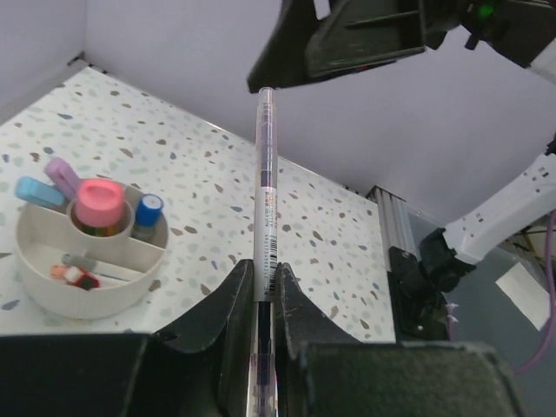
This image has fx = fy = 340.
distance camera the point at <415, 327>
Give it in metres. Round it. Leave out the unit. 0.61
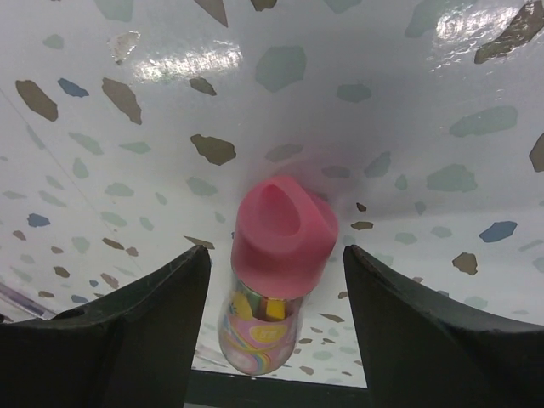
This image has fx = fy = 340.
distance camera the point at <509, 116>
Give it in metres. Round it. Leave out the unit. 0.11
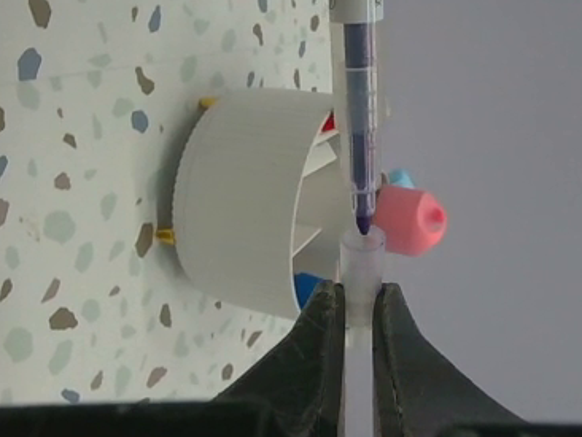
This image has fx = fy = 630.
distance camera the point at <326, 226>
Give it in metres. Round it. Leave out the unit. 0.38
